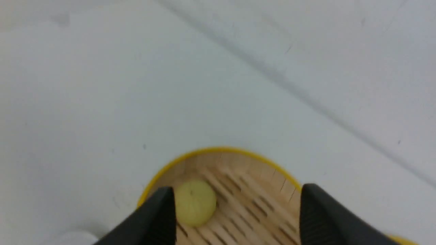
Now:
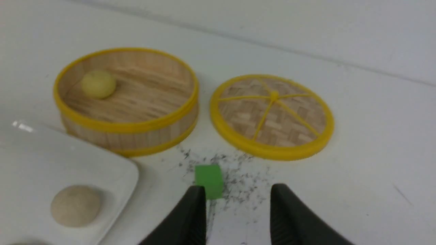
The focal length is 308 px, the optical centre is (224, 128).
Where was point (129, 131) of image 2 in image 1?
out of view
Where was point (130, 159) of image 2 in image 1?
out of view
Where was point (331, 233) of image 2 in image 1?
on the gripper
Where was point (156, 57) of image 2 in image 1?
[275, 173]
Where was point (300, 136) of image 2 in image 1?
out of view
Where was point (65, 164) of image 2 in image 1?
out of view
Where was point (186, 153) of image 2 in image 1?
out of view
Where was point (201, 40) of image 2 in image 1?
[333, 139]
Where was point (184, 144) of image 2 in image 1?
out of view
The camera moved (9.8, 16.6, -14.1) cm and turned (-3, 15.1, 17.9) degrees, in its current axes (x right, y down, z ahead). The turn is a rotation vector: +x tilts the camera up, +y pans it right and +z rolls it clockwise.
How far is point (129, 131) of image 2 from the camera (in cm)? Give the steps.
In image 1: out of view, so can't triangulate
Depth by eye ≈ 42.7 cm
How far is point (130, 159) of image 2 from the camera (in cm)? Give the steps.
In image 1: out of view, so can't triangulate
Depth by eye ≈ 46.3 cm
